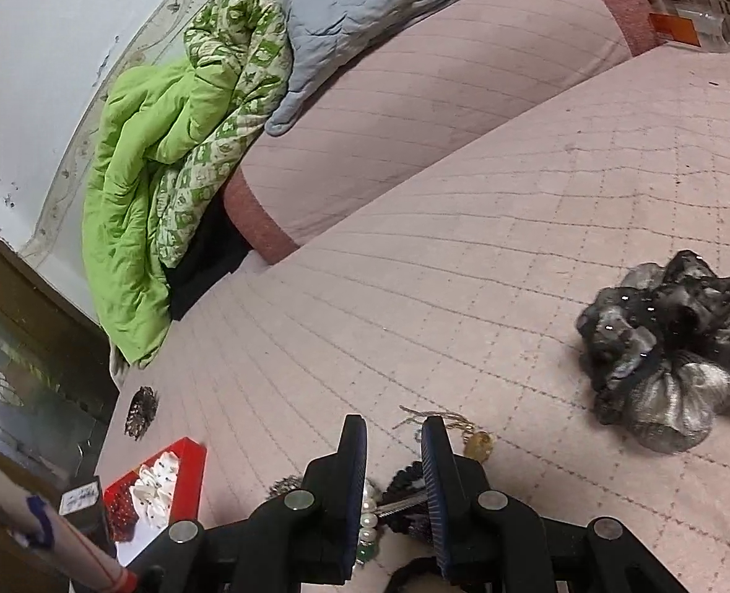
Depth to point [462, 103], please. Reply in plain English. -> Point [462, 103] appears at a camera distance of 46.0 centimetres.
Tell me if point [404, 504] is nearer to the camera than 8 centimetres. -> No
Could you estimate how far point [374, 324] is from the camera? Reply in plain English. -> The range from the camera to point [374, 324] is 32.9 centimetres.
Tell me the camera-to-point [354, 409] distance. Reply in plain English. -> Point [354, 409] lies at roughly 27.6 centimetres from the camera.
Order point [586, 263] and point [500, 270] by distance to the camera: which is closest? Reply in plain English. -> Looking at point [586, 263] and point [500, 270], the camera sits closer to point [586, 263].
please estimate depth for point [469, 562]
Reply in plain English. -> The z-distance from the camera to point [469, 562] is 6.0 centimetres.
